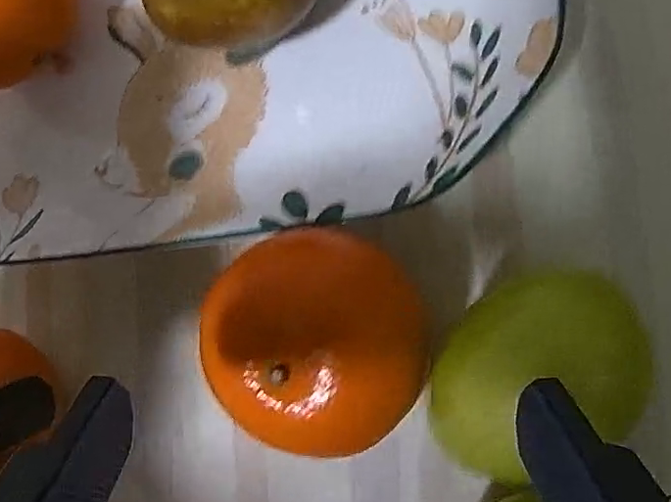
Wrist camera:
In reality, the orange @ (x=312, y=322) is 2.4 in wide.
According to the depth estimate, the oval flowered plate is 8.9 in from the camera.
